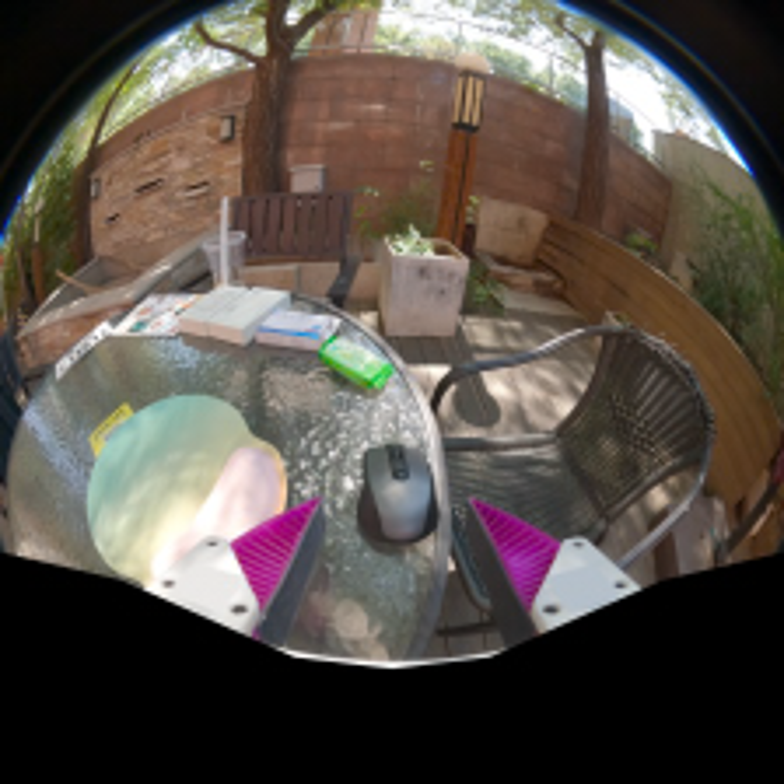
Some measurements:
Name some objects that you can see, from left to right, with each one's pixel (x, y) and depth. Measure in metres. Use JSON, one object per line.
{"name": "pastel mouse pad", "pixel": [176, 474], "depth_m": 0.227}
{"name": "white book", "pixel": [194, 320], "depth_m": 0.387}
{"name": "clear plastic cup", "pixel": [236, 239], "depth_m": 0.451}
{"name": "white book", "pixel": [239, 320], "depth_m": 0.388}
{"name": "wooden bench", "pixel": [278, 225], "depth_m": 0.987}
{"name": "white book", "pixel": [306, 330], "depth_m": 0.392}
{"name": "green packet", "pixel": [341, 355], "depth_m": 0.357}
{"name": "gray computer mouse", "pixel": [397, 505], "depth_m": 0.214}
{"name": "white square planter", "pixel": [418, 295], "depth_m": 1.616}
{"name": "black wicker chair", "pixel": [642, 418], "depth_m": 0.517}

